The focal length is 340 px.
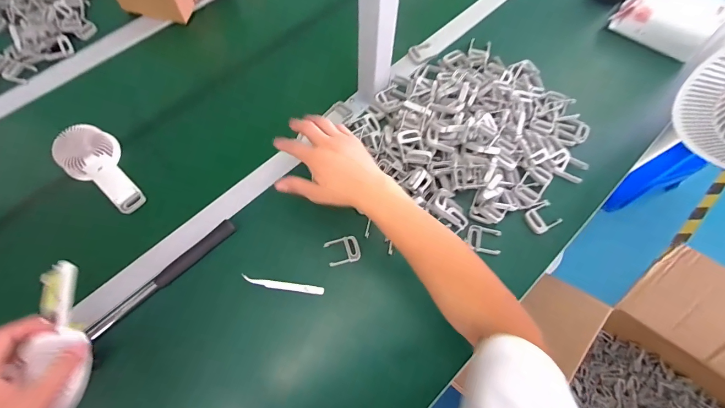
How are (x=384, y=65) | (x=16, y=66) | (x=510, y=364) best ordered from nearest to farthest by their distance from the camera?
(x=510, y=364) < (x=384, y=65) < (x=16, y=66)

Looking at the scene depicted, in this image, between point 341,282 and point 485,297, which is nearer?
point 485,297

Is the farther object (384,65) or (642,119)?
(642,119)

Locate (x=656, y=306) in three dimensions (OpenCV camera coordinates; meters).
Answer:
(0.758, 0.265, 0.890)

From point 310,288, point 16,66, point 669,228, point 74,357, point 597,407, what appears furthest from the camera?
point 669,228

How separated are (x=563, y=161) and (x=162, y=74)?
80.8 cm

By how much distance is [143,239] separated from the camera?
1.882ft

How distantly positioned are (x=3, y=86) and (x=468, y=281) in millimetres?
879

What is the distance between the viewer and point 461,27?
2.336 feet

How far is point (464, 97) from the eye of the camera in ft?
1.903

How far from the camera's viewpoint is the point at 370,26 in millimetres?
488

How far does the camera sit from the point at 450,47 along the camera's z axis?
67.0cm

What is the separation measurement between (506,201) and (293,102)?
0.440 meters

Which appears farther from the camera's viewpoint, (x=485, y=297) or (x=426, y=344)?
(x=426, y=344)

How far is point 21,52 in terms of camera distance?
0.627 metres

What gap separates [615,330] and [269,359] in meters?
1.099

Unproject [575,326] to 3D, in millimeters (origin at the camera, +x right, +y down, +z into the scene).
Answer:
(538, 309, 866)

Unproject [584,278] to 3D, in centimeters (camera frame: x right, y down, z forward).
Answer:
(105.9, 35.6, 164.4)

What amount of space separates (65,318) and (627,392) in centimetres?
137.9

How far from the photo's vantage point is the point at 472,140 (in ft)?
1.865

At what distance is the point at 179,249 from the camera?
51.2cm

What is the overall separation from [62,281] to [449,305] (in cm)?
46.4

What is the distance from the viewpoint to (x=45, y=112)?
2.165ft
